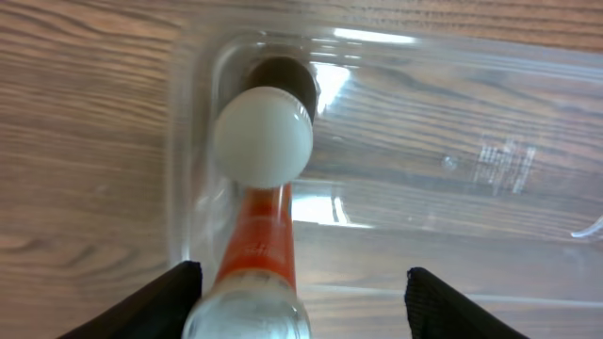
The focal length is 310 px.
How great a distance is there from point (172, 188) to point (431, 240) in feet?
0.648

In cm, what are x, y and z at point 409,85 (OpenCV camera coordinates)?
(6.9, -5.6, 19.9)

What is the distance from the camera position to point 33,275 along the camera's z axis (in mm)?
229

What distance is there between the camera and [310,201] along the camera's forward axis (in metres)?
0.222

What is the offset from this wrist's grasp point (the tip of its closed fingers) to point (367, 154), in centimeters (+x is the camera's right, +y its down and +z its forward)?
(4.6, -4.5, 11.8)

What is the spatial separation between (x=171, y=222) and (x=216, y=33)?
0.134m

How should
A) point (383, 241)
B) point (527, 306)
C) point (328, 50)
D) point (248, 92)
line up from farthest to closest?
point (527, 306), point (383, 241), point (328, 50), point (248, 92)

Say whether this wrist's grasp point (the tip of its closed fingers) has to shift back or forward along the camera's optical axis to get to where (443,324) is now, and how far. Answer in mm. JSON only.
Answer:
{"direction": "back", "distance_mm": 23}

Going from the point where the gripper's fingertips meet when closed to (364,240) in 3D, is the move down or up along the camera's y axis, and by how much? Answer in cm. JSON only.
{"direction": "down", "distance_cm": 2.0}

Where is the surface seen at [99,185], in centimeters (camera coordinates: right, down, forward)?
(-14.1, 1.1, 21.0)

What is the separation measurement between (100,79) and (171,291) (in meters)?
0.170

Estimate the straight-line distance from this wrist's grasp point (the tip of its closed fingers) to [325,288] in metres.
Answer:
0.165

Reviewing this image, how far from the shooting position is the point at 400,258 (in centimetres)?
24.2

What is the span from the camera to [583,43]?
19.7cm

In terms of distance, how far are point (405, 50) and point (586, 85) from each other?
129mm

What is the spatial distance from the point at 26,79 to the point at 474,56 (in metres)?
0.281

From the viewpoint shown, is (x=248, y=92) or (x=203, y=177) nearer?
(x=248, y=92)

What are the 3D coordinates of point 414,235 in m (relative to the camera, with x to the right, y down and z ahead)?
(0.086, 0.050, 0.236)

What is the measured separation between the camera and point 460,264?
0.247 m

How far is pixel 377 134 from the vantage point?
208 mm

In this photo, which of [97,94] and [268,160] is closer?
[268,160]

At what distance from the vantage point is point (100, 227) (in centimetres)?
22.0

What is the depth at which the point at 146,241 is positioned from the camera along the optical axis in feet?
0.739

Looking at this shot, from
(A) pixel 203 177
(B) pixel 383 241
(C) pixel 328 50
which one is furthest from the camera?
(B) pixel 383 241

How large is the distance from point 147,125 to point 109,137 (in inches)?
1.05

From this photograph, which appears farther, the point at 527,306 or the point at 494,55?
the point at 527,306

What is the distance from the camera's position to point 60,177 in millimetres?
207
